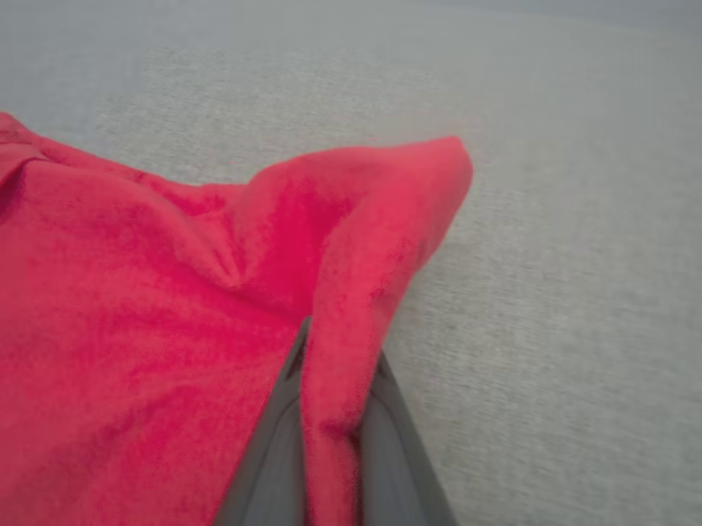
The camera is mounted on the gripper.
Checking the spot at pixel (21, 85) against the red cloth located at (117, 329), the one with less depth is the red cloth located at (117, 329).
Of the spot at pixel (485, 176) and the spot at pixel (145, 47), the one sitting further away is the spot at pixel (145, 47).
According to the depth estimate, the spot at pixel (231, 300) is 0.12 metres from the camera.
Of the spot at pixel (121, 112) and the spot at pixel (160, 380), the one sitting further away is the spot at pixel (121, 112).
